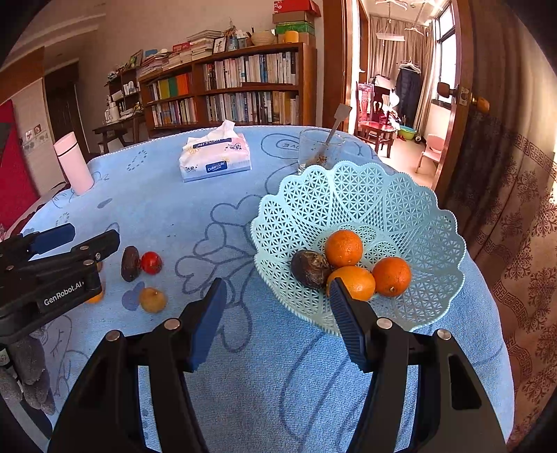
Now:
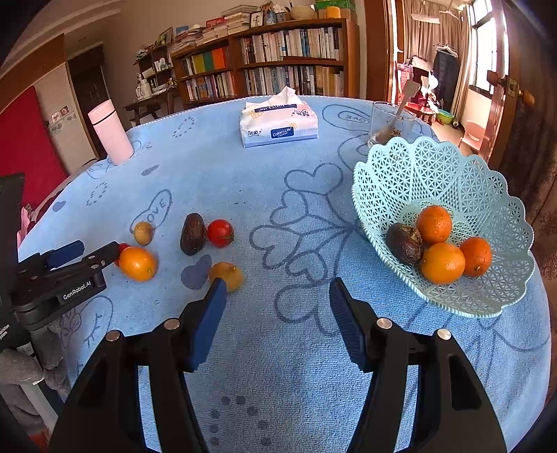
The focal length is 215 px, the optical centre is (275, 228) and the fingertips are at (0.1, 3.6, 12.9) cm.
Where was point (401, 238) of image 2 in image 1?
[303, 265]
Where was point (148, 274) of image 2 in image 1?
[97, 297]
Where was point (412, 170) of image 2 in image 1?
[331, 196]
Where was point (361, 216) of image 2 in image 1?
[260, 246]
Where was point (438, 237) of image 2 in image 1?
[345, 260]
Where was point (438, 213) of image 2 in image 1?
[344, 237]
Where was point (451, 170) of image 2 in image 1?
[375, 191]
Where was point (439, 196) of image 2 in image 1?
[361, 218]
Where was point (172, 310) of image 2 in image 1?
[114, 327]
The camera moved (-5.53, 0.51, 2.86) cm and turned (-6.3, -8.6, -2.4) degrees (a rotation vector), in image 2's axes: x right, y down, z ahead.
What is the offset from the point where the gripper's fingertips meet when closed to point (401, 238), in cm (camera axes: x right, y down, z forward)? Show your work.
In image 1: (303, 265)
Lens distortion: too large to triangulate
Depth by eye ≈ 15.9 cm
Right of the camera ≈ 10.7 cm
Down from the camera ≈ 0.9 cm
Offset = (right, down, depth) - fingertips = (10.7, 0.9, 15.9) - (0.1, 3.6, 12.9) = (10.6, -2.7, 3.0) cm
Would closing now pinch that exact spot? no
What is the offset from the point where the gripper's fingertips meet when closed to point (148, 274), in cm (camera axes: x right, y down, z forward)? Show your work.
In image 1: (97, 297)
Lens distortion: too large to triangulate
Depth by eye ≈ 17.8 cm
Right of the camera ≈ -12.4 cm
Down from the camera ≈ 4.5 cm
Offset = (right, down, depth) - fingertips = (-12.4, 4.5, 17.8) - (0.1, 3.6, 12.9) = (-12.5, 0.9, 4.9) cm
Would closing now pinch that exact spot? no
